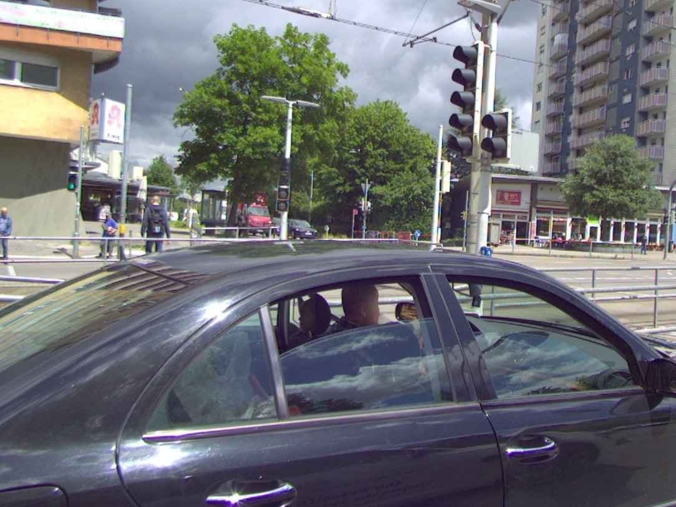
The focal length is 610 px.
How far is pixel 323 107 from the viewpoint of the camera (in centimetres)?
3243

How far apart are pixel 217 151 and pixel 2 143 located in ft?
30.4

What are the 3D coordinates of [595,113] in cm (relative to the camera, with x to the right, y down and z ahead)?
(3223, -1678, 7437)

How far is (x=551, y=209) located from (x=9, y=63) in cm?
4766

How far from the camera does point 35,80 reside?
23188 millimetres

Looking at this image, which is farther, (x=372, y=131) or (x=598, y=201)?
(x=372, y=131)

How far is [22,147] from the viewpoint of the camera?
24.2m

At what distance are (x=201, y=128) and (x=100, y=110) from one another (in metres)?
6.85

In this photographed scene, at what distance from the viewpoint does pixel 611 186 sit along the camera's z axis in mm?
46613

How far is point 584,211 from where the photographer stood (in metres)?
57.7

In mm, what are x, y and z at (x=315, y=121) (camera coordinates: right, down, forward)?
(-1031, -6225, 30141)

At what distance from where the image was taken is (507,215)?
58.1 meters

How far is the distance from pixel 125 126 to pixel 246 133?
14.5 m

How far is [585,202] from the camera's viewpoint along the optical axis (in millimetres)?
47877

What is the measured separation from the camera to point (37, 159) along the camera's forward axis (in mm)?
24463

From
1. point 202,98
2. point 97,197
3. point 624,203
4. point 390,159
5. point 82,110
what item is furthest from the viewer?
point 390,159

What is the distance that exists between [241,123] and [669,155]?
169 feet

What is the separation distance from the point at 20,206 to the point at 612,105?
68010mm

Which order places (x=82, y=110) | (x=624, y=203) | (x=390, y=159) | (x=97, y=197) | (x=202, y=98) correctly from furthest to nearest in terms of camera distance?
(x=390, y=159) → (x=97, y=197) → (x=624, y=203) → (x=202, y=98) → (x=82, y=110)

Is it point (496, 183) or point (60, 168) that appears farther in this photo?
point (496, 183)

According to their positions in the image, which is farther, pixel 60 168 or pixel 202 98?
pixel 202 98

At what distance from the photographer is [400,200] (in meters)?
59.3

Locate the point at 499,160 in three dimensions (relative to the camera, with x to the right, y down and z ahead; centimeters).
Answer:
(208, -115, 773)
